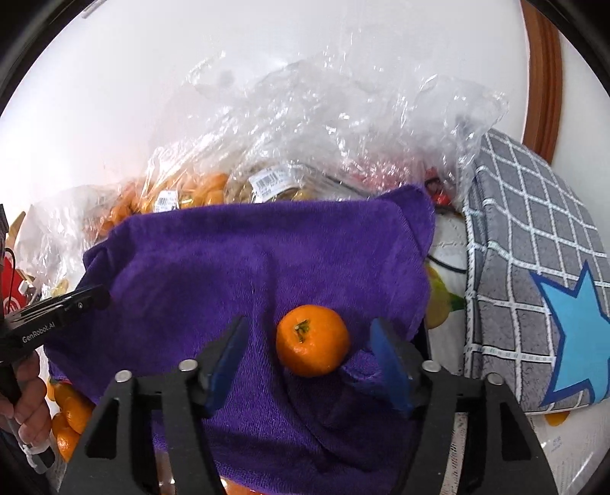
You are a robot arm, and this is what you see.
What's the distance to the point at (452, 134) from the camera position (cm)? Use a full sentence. In this image, the depth of the point at (452, 134) is roughly 15.8 centimeters.
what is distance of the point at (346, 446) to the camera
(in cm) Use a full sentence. The point at (346, 446) is at a depth of 9.7 centimeters.
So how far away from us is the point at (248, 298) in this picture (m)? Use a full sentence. The point at (248, 298) lies at roughly 0.177 meters from the camera.
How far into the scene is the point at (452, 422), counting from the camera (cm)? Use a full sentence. Along the camera's viewing axis, the point at (452, 422) is 4.4 centimeters out.
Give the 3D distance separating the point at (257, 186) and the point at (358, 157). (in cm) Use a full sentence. A string stretched from the point at (257, 186) to the point at (358, 157) would measure 11.4 centimeters.
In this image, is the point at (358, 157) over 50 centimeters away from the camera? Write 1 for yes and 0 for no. 0
